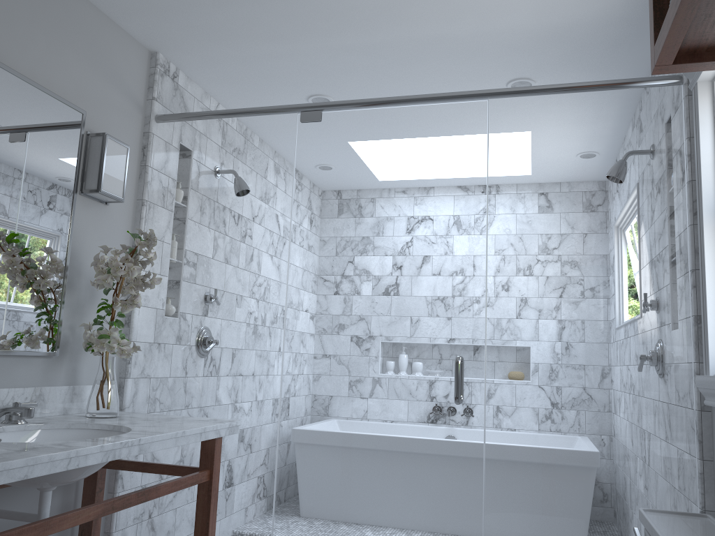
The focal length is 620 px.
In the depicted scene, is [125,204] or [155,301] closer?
[125,204]

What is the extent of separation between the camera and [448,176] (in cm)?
747

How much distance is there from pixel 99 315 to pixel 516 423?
179 inches

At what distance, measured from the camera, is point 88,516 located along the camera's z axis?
1.68 m

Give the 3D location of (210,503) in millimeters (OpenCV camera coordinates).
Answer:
(-546, 875, 2300)

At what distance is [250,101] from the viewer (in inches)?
137

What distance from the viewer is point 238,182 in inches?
260

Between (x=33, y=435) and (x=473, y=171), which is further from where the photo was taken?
(x=473, y=171)

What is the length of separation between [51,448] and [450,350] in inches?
209

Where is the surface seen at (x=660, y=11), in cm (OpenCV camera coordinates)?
(58, -50, 120)

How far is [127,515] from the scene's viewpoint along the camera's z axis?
487cm

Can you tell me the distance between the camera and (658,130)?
238 inches

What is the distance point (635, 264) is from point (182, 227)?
4706 mm

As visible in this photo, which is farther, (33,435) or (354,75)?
(354,75)

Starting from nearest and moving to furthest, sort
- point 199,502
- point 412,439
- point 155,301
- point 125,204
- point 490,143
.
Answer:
1. point 199,502
2. point 125,204
3. point 412,439
4. point 155,301
5. point 490,143

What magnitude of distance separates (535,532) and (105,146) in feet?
14.4

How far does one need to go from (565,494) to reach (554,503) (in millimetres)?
124

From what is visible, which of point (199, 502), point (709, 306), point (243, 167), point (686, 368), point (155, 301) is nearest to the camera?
point (709, 306)

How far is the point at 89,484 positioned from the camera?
2450mm

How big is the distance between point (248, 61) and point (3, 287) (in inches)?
61.2

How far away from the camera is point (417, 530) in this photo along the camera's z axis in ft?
16.7

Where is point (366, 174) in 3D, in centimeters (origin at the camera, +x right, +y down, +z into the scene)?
(11, -114, 754)

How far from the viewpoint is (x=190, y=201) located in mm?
6470
